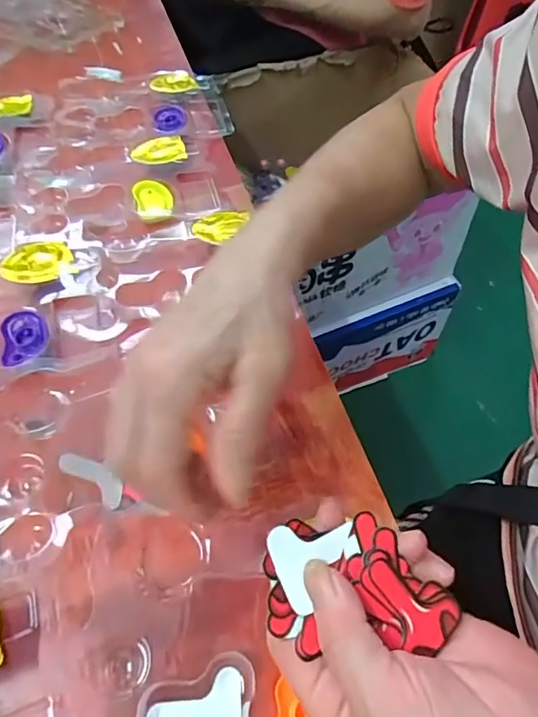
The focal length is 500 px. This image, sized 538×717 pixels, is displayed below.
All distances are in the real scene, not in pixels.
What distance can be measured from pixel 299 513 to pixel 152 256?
234 mm

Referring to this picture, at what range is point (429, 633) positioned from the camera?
0.731 ft

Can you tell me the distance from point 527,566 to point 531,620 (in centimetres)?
3.0

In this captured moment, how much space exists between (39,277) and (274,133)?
67.3 centimetres

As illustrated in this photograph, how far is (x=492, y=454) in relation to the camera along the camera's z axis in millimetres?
1078

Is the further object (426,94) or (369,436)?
(369,436)

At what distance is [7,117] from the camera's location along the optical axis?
52.2 cm

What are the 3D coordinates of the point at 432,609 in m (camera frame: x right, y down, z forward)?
(0.071, 0.107, 0.225)

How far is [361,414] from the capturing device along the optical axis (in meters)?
1.129

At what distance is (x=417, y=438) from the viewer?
3.623 ft

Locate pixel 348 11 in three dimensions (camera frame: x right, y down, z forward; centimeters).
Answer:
(13.4, -59.0, 79.9)

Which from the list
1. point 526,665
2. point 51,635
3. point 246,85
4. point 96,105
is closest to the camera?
point 526,665

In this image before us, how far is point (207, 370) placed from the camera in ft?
0.687

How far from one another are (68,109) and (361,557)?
0.533m

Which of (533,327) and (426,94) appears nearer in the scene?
(533,327)

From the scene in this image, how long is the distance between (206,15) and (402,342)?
2.383 ft

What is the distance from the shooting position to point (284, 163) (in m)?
0.978

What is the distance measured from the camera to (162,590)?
0.946 feet

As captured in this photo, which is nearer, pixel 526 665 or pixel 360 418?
pixel 526 665

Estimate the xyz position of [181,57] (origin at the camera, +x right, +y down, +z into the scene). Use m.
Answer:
(-0.119, -0.411, 0.660)

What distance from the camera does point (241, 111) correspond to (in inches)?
34.21

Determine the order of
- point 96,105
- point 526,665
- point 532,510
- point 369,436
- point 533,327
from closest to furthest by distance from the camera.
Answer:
point 526,665 → point 533,327 → point 532,510 → point 96,105 → point 369,436

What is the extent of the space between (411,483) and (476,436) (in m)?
0.178
